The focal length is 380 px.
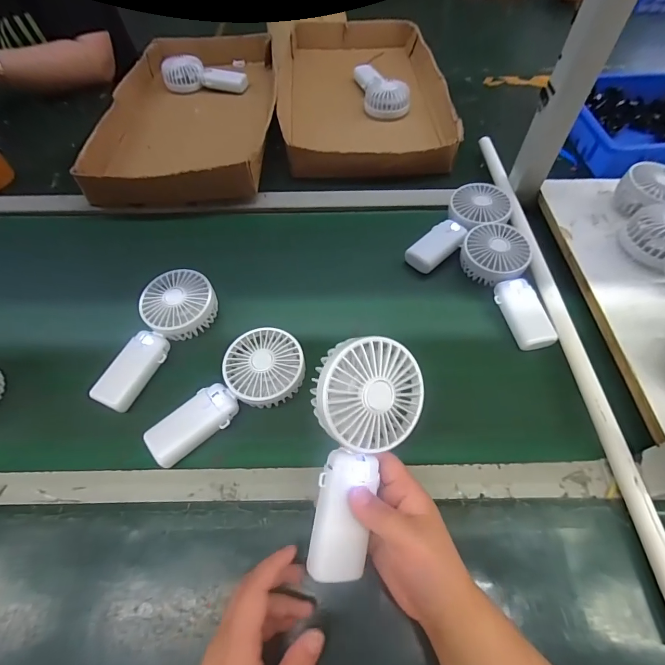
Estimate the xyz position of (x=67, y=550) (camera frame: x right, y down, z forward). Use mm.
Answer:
(-237, 195, 338)

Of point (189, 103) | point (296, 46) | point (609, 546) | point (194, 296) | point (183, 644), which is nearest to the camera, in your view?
point (183, 644)

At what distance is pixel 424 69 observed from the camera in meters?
0.832

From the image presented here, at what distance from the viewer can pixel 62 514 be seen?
355 millimetres

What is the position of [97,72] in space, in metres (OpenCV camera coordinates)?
(-0.487, -0.539, 0.782)

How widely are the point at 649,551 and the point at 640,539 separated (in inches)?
0.40

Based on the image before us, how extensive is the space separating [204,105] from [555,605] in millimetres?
928

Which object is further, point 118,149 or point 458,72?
point 458,72

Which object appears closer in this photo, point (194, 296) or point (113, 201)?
point (194, 296)

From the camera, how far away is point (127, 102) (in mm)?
700

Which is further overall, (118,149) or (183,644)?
(118,149)

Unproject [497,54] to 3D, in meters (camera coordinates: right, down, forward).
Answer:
(0.944, -1.589, 2.155)

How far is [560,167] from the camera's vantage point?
26.35 inches

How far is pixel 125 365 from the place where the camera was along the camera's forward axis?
43.4 centimetres

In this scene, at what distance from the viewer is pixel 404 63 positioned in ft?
2.783

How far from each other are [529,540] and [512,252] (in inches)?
13.20

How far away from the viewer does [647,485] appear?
0.349 m

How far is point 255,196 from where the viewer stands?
0.606m

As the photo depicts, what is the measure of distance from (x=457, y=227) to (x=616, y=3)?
26.8cm

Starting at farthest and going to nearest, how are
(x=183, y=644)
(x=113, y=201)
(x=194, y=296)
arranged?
1. (x=113, y=201)
2. (x=194, y=296)
3. (x=183, y=644)

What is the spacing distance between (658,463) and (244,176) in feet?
1.981

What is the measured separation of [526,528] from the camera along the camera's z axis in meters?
0.349

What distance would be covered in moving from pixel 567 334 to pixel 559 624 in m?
0.286
